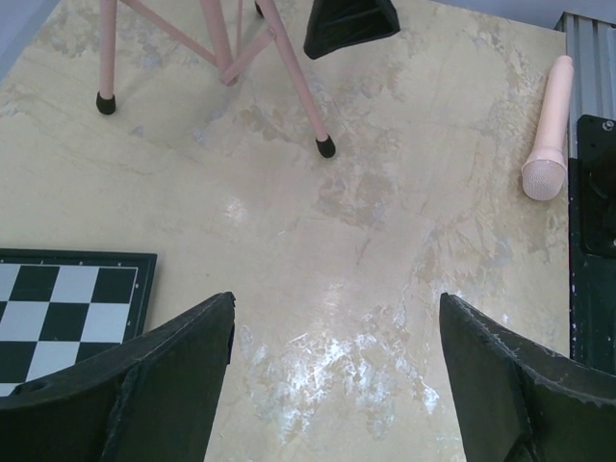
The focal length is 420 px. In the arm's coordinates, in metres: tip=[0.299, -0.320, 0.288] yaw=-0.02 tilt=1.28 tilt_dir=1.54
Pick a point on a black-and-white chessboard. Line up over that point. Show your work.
Black-and-white chessboard: at (43, 307)
Where the gripper would land: (328, 382)
Gap right in the image ≈ -0.263 m
Gap up in the image ≈ 0.057 m
Image right, in the arm's axes = (cos(yaw), sin(yaw)) = (cos(-0.02), sin(-0.02)) = (1.000, -0.020)
Image up, in the arm's axes = (-sin(yaw), cos(yaw)) = (0.020, 1.000)
Move = gap right · image right + gap up · image up = -0.263 · (1.000, -0.020) + 0.057 · (0.020, 1.000) = (-0.262, 0.062) m
New position = tip + move = (0.299, -0.320) + (-0.262, 0.062) = (0.037, -0.258) m
Length of the move = √((-0.262)² + 0.062²) = 0.269 m
Lined up before the move (within 0.02 m)? 0.269 ≥ 0.02, so no
